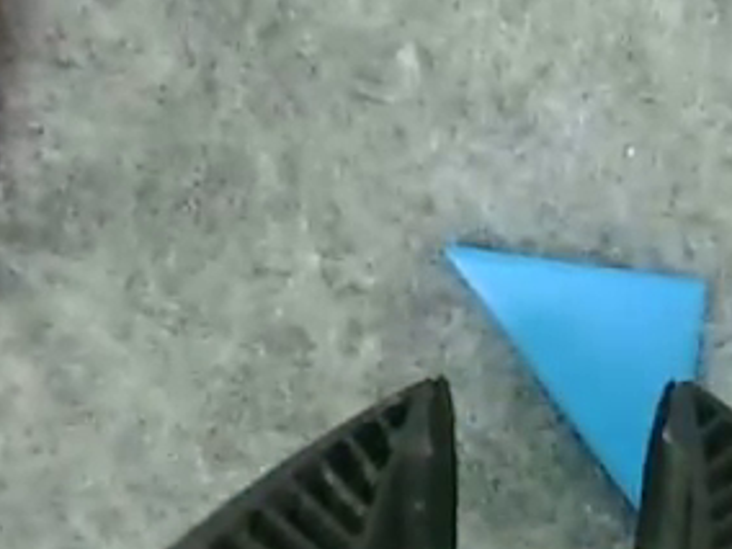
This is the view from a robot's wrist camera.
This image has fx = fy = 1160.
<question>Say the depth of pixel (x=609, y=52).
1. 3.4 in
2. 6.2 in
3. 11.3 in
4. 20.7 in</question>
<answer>2</answer>
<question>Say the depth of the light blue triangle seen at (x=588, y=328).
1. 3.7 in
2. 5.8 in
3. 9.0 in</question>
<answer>2</answer>
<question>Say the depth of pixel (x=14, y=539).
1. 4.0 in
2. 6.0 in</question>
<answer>2</answer>
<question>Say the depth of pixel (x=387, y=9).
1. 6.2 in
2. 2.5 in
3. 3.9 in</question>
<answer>1</answer>
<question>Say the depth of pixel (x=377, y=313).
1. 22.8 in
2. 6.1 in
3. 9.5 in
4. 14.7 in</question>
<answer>2</answer>
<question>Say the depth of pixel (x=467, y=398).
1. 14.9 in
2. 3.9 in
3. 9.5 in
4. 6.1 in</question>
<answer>4</answer>
